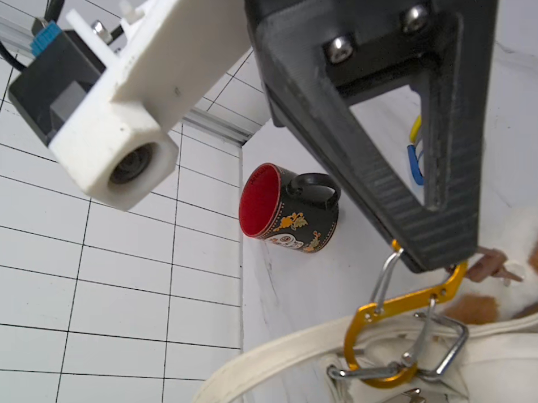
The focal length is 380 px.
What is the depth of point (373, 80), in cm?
11.1
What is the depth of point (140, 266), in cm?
65.3
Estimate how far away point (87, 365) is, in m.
0.548
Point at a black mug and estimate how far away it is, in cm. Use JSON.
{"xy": [287, 203], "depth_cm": 49.0}
